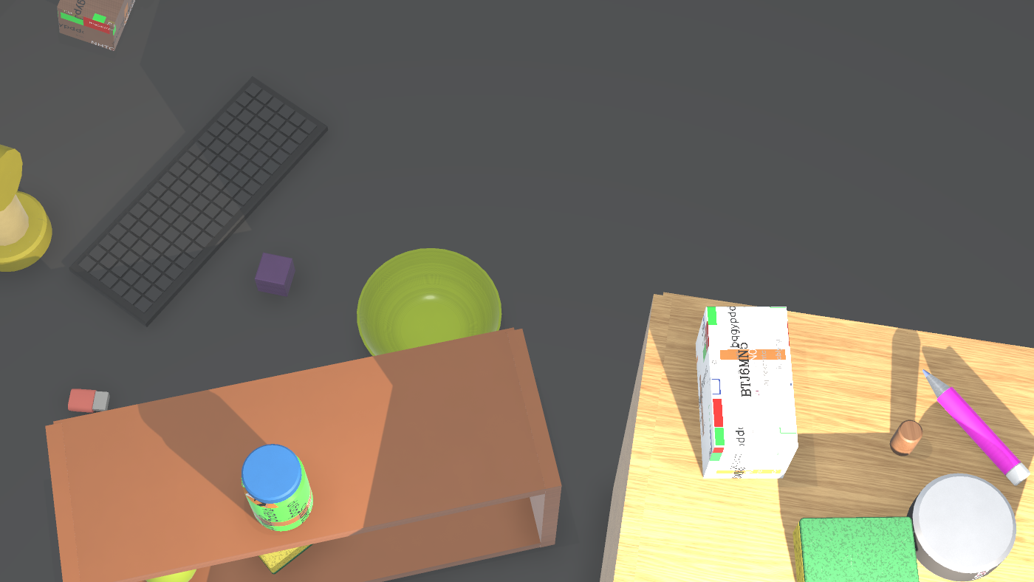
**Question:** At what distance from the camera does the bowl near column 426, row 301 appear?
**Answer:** 2.06 m

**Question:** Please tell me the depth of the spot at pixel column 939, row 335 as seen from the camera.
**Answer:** 1.44 m

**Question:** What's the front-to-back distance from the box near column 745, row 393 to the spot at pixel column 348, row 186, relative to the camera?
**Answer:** 0.80 m

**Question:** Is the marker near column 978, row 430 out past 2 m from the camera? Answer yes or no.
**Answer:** no

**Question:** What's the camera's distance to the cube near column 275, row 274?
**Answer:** 2.04 m

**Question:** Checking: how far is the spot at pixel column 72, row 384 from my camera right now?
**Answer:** 2.01 m

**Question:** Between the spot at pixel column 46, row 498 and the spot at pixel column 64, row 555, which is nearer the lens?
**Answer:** the spot at pixel column 64, row 555

